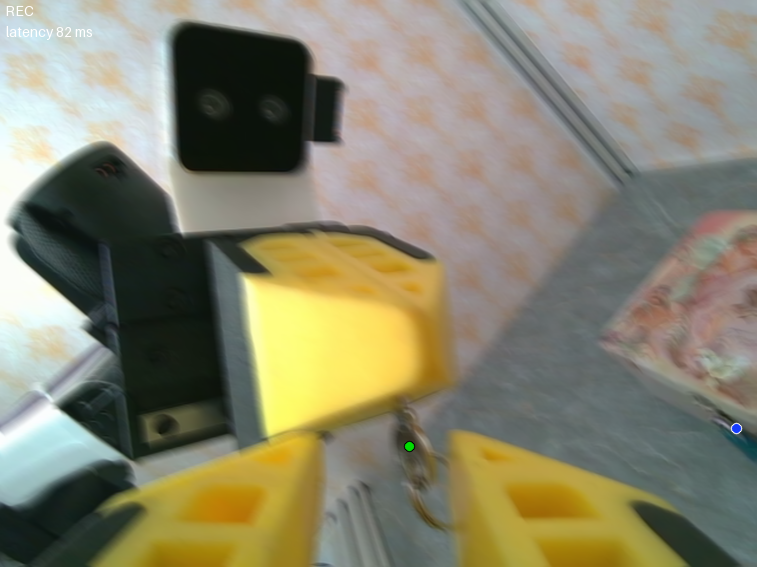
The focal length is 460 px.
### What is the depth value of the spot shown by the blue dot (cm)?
33.6 cm

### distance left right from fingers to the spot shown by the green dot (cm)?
0.5 cm to the right

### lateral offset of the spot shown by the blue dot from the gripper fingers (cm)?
25.9 cm to the right

